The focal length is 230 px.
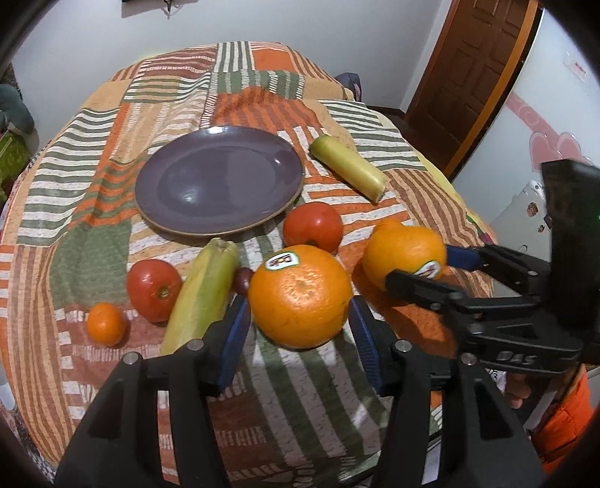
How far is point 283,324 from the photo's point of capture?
12.3 centimetres

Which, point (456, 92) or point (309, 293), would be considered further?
point (456, 92)

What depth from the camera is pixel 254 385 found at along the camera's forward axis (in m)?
0.123

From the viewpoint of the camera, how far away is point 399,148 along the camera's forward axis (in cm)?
35.2

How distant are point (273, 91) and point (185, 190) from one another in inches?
12.60

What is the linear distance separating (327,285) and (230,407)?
0.100 m

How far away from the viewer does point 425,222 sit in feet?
0.854

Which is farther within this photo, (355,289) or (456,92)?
(456,92)

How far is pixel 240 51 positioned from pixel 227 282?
0.665m

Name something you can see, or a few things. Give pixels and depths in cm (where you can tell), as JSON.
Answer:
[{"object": "striped patchwork blanket", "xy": [300, 386], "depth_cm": 12.2}, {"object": "large orange", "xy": [300, 295], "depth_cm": 12.5}, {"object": "purple plate", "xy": [219, 180], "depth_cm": 23.5}, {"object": "small mandarin", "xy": [105, 323]}, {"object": "dark grape", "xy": [243, 280]}, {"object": "red tomato", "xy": [313, 227], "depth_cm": 17.4}]

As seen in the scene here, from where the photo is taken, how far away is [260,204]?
0.215 m

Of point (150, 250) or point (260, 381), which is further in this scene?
point (150, 250)

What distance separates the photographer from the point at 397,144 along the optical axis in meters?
0.357

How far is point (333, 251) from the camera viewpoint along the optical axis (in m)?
0.184

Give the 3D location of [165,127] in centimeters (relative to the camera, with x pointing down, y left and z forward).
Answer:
(-16.9, 19.9, 26.7)

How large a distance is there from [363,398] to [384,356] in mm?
73

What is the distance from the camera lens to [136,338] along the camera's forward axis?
0.133m

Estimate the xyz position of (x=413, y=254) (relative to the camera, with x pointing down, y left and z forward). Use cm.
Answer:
(0.8, -7.1, 13.4)
